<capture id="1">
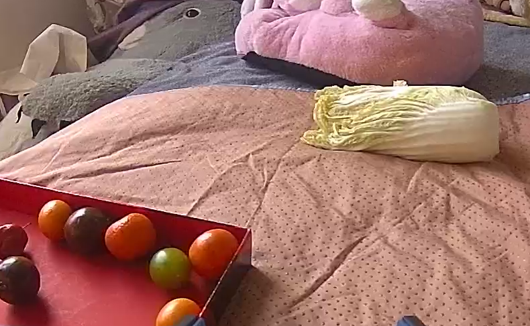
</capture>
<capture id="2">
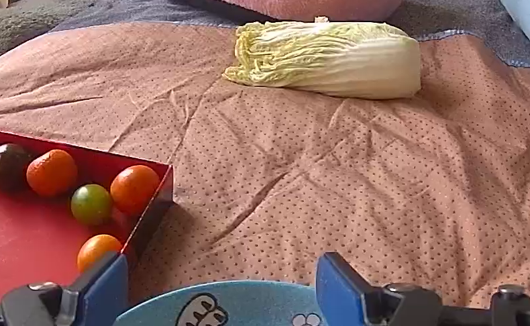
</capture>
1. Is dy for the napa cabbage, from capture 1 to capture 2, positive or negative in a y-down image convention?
negative
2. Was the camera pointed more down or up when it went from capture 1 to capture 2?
down
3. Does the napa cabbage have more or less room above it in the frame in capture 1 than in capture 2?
more
